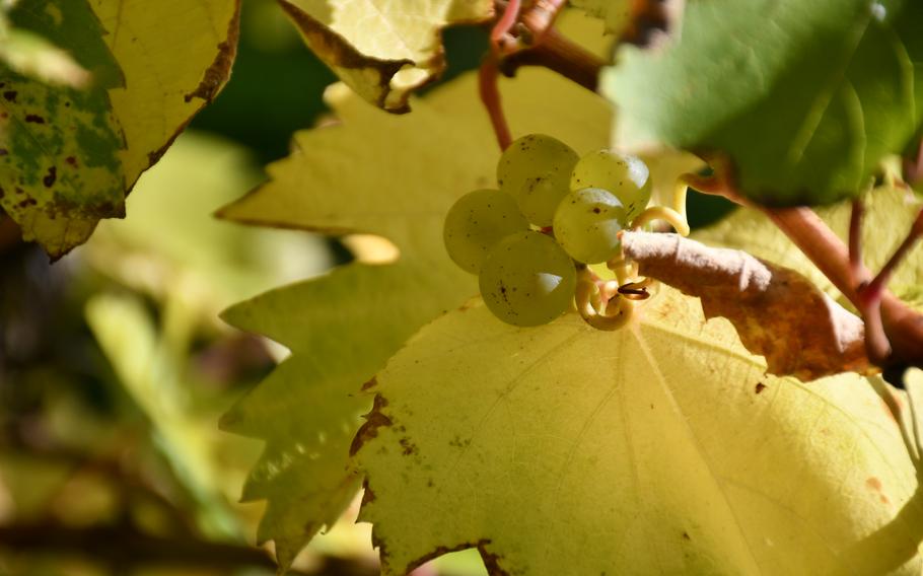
Does the green grape @ (527, 279) stretch wider than 2.7 centimeters? True or false?
Answer: False.
Seen from the camera, which is farther off, the yellow grape leaf @ (368, 296) or the dead leaf fragment?
Answer: yellow grape leaf
What is the longest measurement of the dead leaf fragment in cm? Just the number.
Answer: 3.7
Set the gripper width for the dead leaf fragment: how wide is it in cm? Just the number.
Answer: 1.1
how long is the curled tendril @ (629, 283)
In cm, please. Just the number.
Answer: 2.5
